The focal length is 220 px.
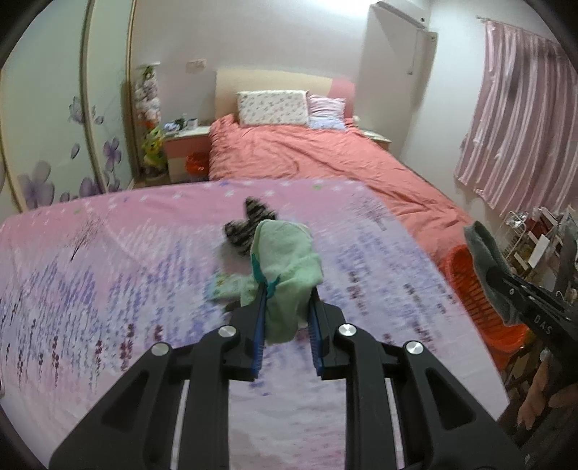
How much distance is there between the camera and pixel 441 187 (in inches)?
90.14

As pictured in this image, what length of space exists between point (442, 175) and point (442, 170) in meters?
0.070

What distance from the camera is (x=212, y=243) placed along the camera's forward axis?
0.314 meters

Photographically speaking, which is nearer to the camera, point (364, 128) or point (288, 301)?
point (288, 301)

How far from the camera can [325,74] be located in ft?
6.131

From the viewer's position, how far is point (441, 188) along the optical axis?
228.4 centimetres

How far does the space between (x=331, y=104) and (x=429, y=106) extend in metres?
1.483

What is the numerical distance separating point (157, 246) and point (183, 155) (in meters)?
1.768

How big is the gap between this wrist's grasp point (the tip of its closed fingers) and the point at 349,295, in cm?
16.6

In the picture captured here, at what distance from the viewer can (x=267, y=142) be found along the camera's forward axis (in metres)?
1.491

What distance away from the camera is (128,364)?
15.8 cm

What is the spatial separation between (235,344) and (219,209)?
339 mm

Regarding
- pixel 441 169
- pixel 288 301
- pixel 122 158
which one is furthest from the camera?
pixel 441 169

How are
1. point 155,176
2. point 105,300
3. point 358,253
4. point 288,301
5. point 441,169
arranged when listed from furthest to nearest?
point 441,169 > point 155,176 > point 358,253 > point 105,300 > point 288,301

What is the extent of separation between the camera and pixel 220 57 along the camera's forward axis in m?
1.503

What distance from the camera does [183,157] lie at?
173.8cm

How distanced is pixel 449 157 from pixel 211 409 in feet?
9.937

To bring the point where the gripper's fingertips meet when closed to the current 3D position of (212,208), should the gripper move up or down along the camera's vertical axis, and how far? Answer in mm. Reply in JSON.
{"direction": "up", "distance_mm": 84}

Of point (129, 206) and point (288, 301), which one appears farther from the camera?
point (129, 206)

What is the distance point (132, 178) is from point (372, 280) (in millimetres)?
2323

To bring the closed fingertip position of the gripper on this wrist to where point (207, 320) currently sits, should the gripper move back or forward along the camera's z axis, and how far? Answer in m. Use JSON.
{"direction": "forward", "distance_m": 0.092}

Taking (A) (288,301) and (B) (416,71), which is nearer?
(A) (288,301)

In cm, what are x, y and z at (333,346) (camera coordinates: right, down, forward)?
(1.6, 3.9, 7.1)

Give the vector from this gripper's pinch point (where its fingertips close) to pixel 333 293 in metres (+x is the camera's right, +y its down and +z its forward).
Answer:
(0.060, 0.037, 0.141)

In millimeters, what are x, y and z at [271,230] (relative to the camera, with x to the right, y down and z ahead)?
(-9, -4, 127)

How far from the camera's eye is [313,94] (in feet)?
6.282

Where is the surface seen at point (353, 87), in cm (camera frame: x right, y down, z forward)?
(72.5, -163.3, 197.0)
